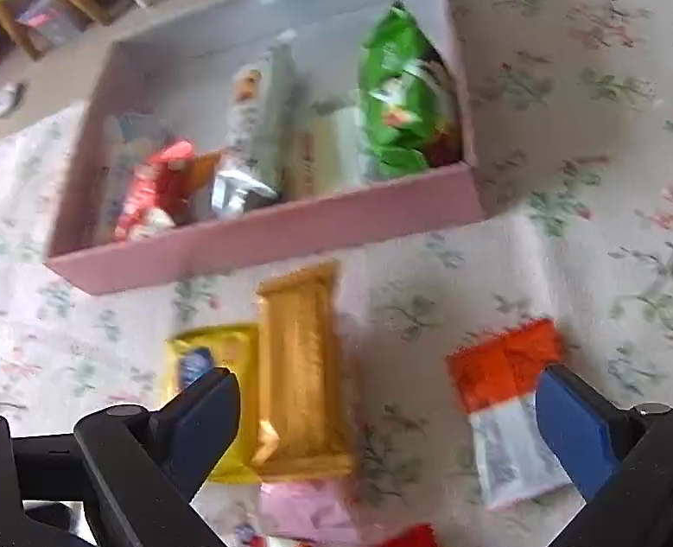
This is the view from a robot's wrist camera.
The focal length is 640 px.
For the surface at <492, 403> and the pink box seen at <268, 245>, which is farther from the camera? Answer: The pink box seen at <268, 245>, by depth.
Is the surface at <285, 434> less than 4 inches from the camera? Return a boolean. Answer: false
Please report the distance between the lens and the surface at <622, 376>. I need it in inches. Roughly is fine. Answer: 9 inches from the camera.
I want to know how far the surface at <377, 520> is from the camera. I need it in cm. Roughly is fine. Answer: That's 25 centimeters.
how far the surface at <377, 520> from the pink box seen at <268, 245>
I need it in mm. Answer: Straight line: 143 millimeters.
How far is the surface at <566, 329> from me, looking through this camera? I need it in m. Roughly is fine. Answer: 0.26 meters.
